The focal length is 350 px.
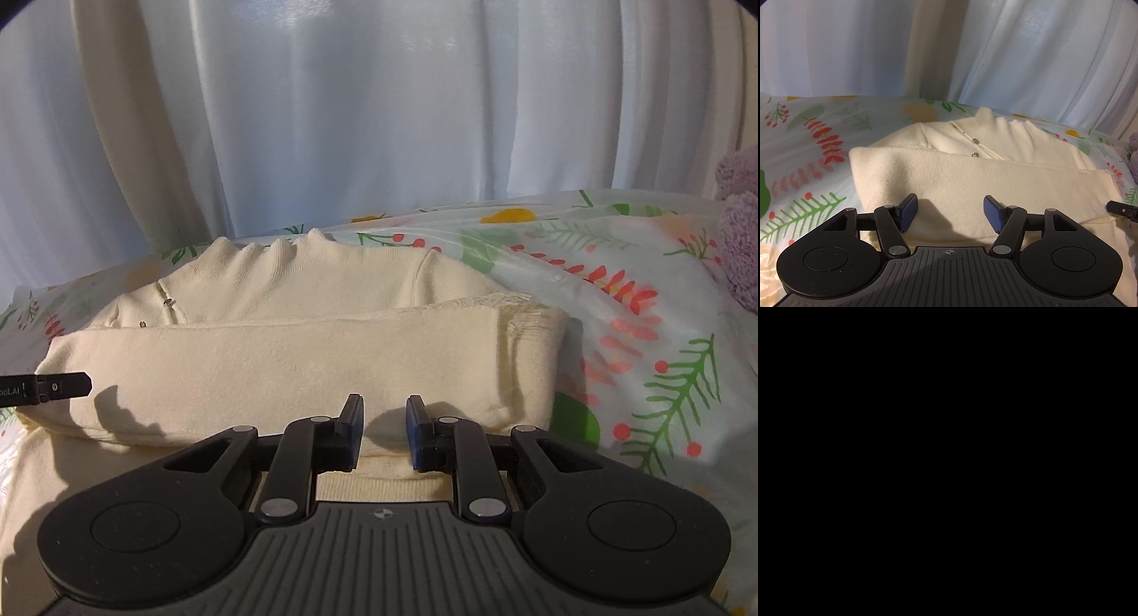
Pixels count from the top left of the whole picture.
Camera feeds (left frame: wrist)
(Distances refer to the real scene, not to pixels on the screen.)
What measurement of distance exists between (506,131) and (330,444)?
40.1 centimetres

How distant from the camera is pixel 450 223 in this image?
346 mm

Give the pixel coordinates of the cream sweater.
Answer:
(294, 351)

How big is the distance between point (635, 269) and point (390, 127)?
0.294 metres

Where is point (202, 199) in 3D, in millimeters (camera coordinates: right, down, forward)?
(-234, -157, 396)

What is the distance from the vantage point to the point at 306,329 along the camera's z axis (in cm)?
23.0

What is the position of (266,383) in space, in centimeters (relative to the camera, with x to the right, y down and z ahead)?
(-7.2, 3.8, 20.6)

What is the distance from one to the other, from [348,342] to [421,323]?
4.6cm

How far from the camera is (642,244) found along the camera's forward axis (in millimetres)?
249

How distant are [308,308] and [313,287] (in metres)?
0.025

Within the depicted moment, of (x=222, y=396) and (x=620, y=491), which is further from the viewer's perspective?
(x=222, y=396)

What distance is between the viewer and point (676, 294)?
19.7cm

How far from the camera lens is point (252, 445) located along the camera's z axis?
8.2 centimetres

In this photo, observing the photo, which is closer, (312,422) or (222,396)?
(312,422)

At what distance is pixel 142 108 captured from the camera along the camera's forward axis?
0.296 meters

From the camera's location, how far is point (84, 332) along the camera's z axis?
26.4 cm

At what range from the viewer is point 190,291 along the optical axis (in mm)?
309

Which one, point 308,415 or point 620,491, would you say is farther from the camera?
point 308,415
